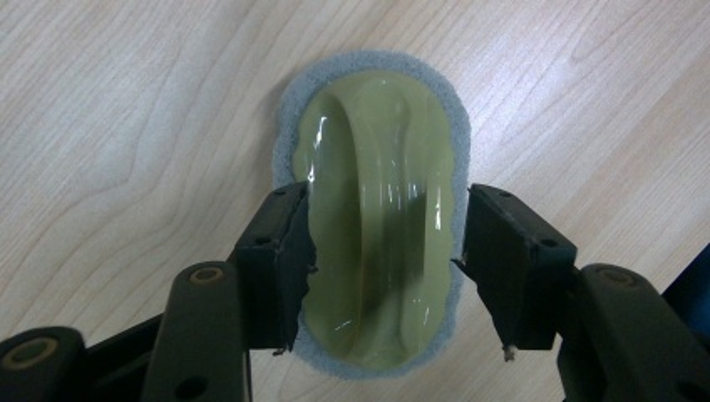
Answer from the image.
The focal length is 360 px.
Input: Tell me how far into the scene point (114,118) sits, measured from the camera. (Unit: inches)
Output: 6.0 inches.
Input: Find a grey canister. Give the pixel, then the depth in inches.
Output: No grey canister visible.
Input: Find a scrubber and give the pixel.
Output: (374,151)
